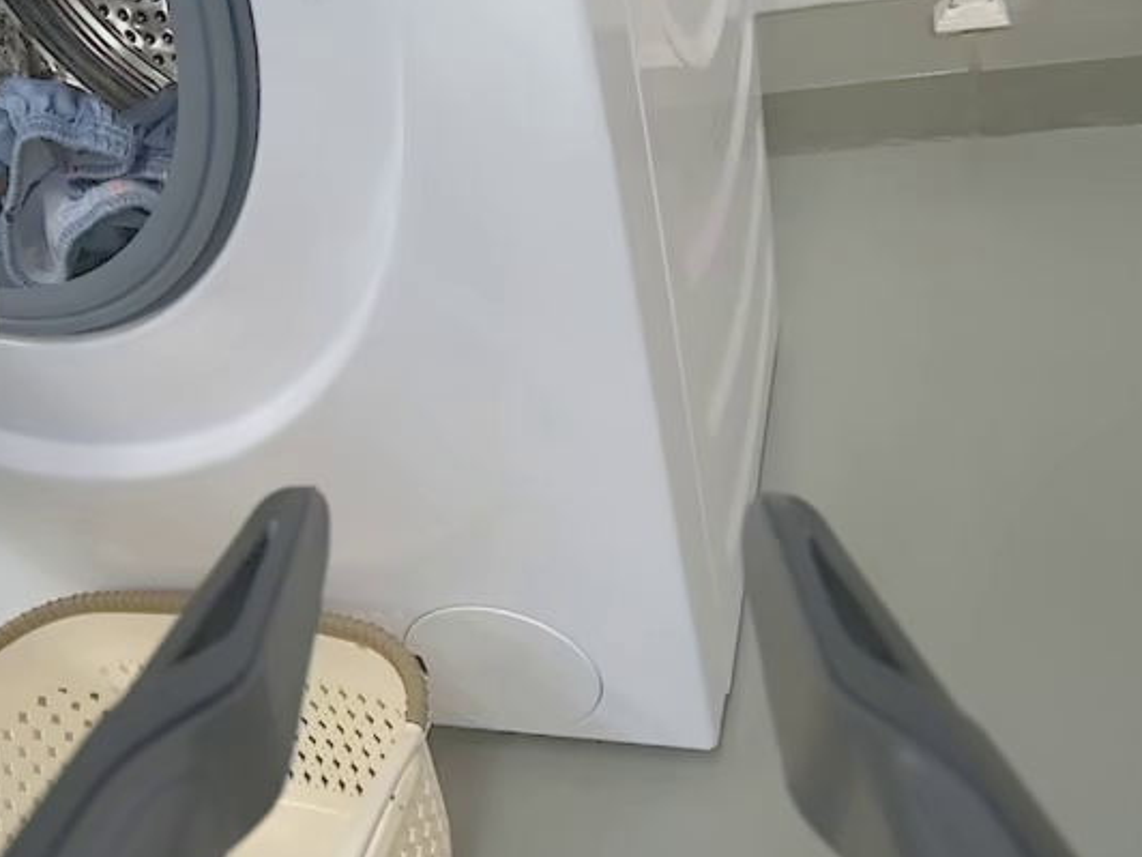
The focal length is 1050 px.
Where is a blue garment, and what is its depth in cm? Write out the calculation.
Location: (61, 164)
Edges: (56, 282), (68, 85)
Size in the image = sqrt((68 - 56)^2 + (282 - 85)^2) = 197 px
Real size: about 9.1 cm
Distance = focal length * real size / size in the image = 1050 * 9.1 / 197 = 48.5 cm
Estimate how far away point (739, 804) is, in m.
0.518
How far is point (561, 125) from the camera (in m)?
0.348
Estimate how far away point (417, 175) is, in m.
0.375
